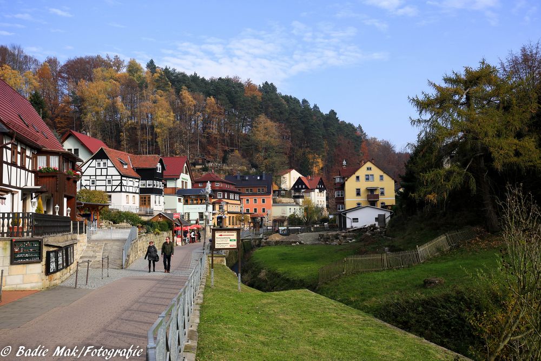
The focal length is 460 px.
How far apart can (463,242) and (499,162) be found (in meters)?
5.33

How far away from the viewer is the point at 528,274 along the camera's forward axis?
10680 mm

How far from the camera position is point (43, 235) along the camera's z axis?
18.5 meters

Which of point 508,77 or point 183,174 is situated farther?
point 183,174

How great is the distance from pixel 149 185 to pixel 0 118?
43317 millimetres

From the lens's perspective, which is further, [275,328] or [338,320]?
[338,320]

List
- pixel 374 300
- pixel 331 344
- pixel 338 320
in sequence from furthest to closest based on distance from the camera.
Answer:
pixel 374 300 > pixel 338 320 > pixel 331 344

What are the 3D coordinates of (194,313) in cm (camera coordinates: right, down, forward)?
(-212, 371, 1277)

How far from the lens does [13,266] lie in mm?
16484

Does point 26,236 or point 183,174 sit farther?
point 183,174

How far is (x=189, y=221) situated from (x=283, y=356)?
63068 mm

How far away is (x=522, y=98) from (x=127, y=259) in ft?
84.5

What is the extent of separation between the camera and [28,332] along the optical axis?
33.5ft

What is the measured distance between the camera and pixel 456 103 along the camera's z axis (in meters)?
29.0

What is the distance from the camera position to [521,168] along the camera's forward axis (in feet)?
88.3

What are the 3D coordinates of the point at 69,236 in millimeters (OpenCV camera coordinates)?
(-10060, 2816, 22953)

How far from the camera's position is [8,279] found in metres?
16.2

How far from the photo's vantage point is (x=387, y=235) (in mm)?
43438

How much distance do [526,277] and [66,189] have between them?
28.1 m

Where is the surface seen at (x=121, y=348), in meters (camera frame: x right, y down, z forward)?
(-2.86, 3.22, 8.80)

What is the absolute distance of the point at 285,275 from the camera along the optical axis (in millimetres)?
33594

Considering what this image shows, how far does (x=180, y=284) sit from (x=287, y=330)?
633 centimetres

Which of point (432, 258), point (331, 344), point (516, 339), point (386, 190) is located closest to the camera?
point (516, 339)
